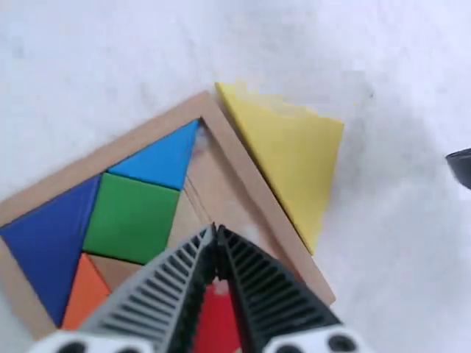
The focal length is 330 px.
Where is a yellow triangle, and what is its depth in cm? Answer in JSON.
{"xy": [293, 143], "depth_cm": 15.8}
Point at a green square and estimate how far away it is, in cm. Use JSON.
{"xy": [131, 220], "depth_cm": 14.4}
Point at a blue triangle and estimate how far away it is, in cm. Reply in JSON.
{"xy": [45, 239], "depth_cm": 13.7}
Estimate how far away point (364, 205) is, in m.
0.161
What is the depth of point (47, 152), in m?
0.148
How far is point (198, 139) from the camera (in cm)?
15.1
